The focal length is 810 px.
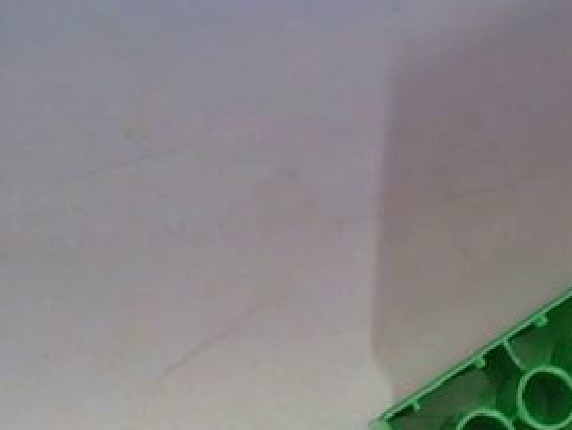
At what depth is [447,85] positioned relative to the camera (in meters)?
0.20

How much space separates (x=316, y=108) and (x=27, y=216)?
6.8 cm

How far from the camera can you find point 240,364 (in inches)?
7.00

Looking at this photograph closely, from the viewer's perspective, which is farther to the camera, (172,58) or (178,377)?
(172,58)

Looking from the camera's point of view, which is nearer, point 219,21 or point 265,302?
point 265,302

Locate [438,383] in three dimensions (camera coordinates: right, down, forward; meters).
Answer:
(0.030, 0.033, 0.155)

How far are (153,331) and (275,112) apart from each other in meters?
0.06

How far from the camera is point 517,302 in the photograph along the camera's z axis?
0.603 feet

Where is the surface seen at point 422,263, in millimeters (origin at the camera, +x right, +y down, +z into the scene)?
(32, 11, 186)

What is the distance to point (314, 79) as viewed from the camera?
0.652 feet

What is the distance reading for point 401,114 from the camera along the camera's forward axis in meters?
0.20

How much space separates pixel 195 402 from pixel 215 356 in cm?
1.0

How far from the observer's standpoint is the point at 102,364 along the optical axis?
0.581 feet

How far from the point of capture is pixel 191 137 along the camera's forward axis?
0.633ft

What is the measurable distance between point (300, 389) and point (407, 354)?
0.03 metres

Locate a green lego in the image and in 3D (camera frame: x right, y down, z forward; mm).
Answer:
(542, 404), at (54, 40, 164)

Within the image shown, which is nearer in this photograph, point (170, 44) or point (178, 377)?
point (178, 377)

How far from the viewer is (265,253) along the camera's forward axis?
7.30 inches
